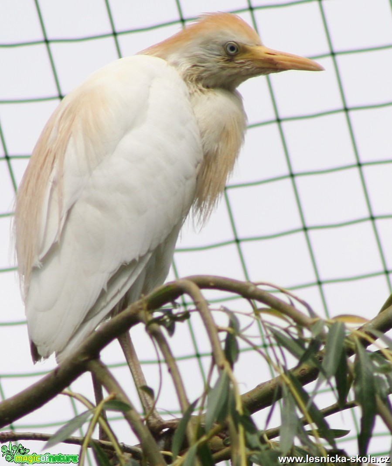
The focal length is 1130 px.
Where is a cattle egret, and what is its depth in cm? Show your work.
Pixel: (131, 174)
Edge pixels: (31, 348), (238, 18)
Span in pixels = √((238 − 31)² + (348 − 18)²) = 390 px
True span ≈ 41.7 cm
Depth = focal length × true span ÷ span in pixels = 1130 × 41.7 ÷ 390 = 120.8 cm
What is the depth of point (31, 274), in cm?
116.5
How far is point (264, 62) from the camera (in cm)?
132.8
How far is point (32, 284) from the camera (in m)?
1.158
